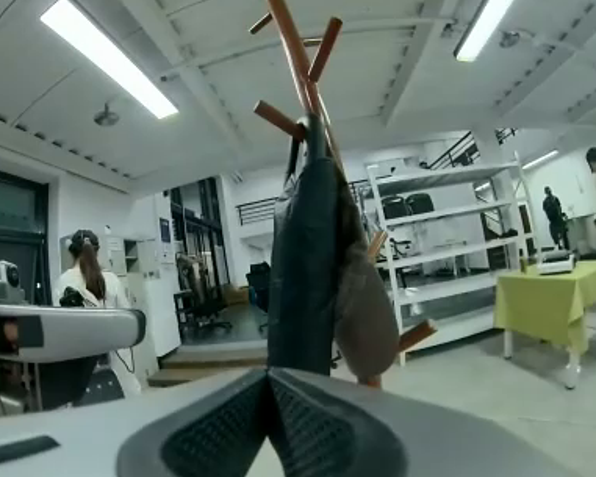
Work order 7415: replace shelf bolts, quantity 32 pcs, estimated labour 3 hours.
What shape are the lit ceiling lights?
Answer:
Long, narrow rectangles.
quick q: pixel (155,136) farther from cam than pixel (435,274)?
Answer:
No
Is pixel (268,180) nearer to the camera than pixel (105,229), or the other way round?
Answer:
pixel (105,229)
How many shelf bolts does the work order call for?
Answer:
32 pcs.
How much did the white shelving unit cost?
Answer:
The photo doesn't show what the shelving unit cost, so I can't tell.
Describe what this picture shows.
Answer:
It shows a bright indoor workspace with a wooden stand holding dark hanging items, white shelves, a table with a yellow-green cover, and a person with a ponytail on the left.
From the camera, how far is the point seen at (307,265) in m?
Answer:
0.22
